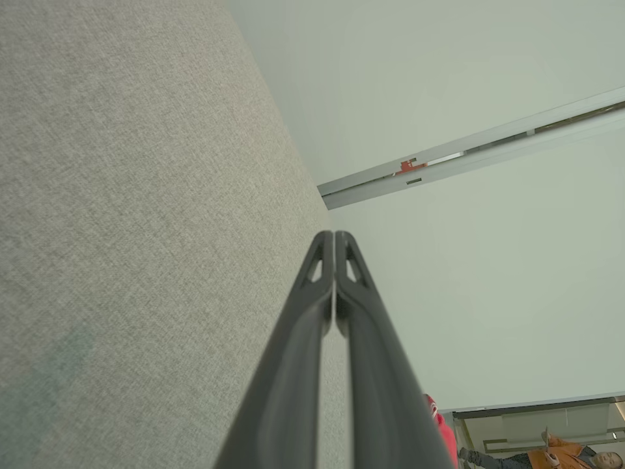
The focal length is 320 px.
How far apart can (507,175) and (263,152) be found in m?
0.62

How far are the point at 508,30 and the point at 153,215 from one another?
26.93 inches

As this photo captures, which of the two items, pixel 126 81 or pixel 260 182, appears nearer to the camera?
pixel 126 81

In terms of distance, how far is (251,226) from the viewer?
266 mm

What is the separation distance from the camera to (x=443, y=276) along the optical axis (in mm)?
879

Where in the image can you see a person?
(571,458)

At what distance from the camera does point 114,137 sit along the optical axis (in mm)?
174

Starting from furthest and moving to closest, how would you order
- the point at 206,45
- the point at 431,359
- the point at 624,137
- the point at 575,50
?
1. the point at 431,359
2. the point at 624,137
3. the point at 575,50
4. the point at 206,45

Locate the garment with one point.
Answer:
(442, 429)

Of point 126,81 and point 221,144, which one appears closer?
point 126,81

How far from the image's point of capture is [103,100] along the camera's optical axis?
17.4 centimetres

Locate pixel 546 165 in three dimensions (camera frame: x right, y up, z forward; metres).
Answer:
(0.522, 0.155, 0.672)

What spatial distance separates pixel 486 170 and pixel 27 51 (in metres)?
0.77

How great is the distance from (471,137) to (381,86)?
0.738ft

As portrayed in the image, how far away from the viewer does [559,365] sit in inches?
39.23

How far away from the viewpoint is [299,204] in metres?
0.37

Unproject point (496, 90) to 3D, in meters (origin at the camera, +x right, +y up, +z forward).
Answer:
(0.368, 0.288, 0.603)

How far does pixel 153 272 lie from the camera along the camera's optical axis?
0.18 metres

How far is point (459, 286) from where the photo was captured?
35.01 inches
